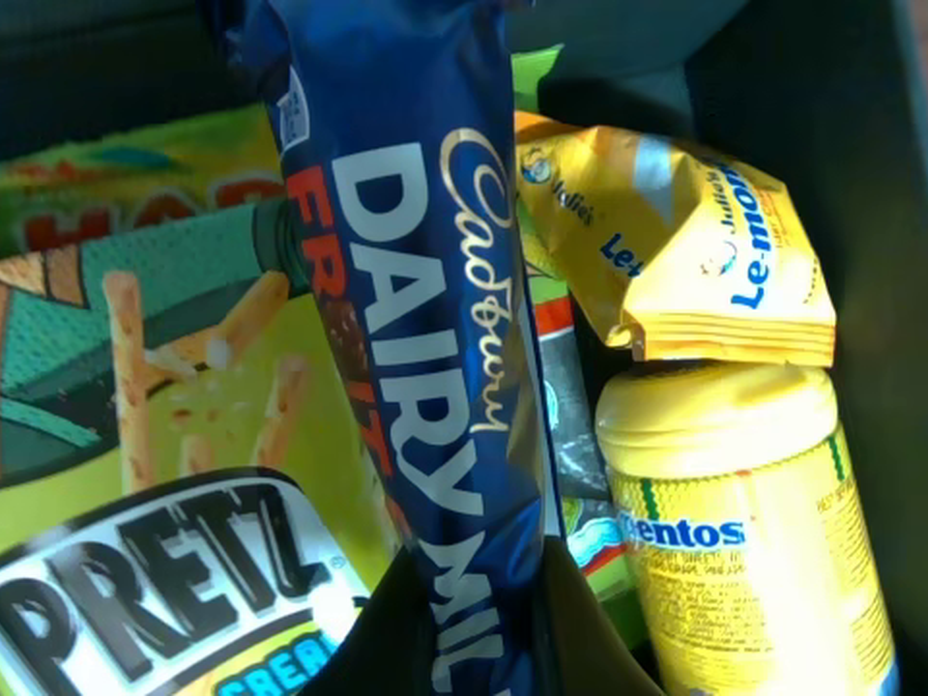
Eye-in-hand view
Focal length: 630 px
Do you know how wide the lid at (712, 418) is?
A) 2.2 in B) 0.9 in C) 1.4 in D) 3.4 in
B
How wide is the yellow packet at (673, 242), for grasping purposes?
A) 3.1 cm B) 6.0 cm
B
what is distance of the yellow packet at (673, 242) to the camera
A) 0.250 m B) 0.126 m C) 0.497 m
B
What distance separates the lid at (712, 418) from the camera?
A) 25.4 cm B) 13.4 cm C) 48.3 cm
B
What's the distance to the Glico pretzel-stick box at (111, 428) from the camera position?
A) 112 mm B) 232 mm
A
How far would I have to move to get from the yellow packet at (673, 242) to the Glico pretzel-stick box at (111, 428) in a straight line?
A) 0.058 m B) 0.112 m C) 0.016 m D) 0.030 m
B
